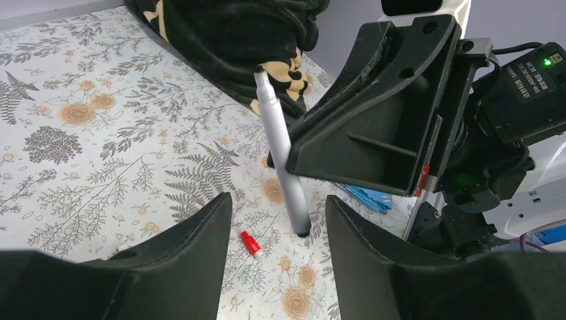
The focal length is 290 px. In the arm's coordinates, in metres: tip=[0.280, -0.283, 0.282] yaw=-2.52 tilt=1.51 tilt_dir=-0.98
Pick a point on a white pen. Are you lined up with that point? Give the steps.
White pen: pixel (269, 105)
Where the gripper would land, going straight down: (280, 199)
Offset right in the image ≈ -0.025 m
Offset up in the image ≈ 0.010 m
Image right, in the arm's axes = (cos(yaw), sin(yaw)) = (cos(-2.52), sin(-2.52)) = (-0.813, -0.582)
Image up, in the arm's axes = (-sin(yaw), cos(yaw)) = (0.582, -0.813)
Move = offset right × image right + offset up × image up = -0.025 × (-0.813, -0.582) + 0.010 × (0.582, -0.813) = (0.026, 0.006) m
Target = tip + move = (0.280, -0.283) + (0.026, 0.006) = (0.306, -0.277) m
Length of the move = √(0.026² + 0.006²) = 0.027 m
Lined up (within 0.02 m)? 0.027 ≥ 0.02, so no
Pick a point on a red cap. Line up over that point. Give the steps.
Red cap: pixel (252, 246)
Where the gripper would land, going straight down: (280, 199)
Offset right in the image ≈ 0.065 m, after correcting for the viewing angle (in raw pixels, the point is left of the landing spot)
Offset up in the image ≈ 0.070 m, after correcting for the viewing angle (in raw pixels, the point is below the landing spot)
Image right, in the arm's axes = (cos(yaw), sin(yaw)) = (cos(-2.52), sin(-2.52)) = (-0.813, -0.582)
Image up, in the arm's axes = (-sin(yaw), cos(yaw)) = (0.582, -0.813)
Move = offset right × image right + offset up × image up = 0.065 × (-0.813, -0.582) + 0.070 × (0.582, -0.813) = (-0.012, -0.095) m
Target = tip + move = (0.280, -0.283) + (-0.012, -0.095) = (0.268, -0.378) m
Length of the move = √((-0.012)² + (-0.095)²) = 0.096 m
Already lined up (within 0.02 m)? 0.096 ≥ 0.02, so no
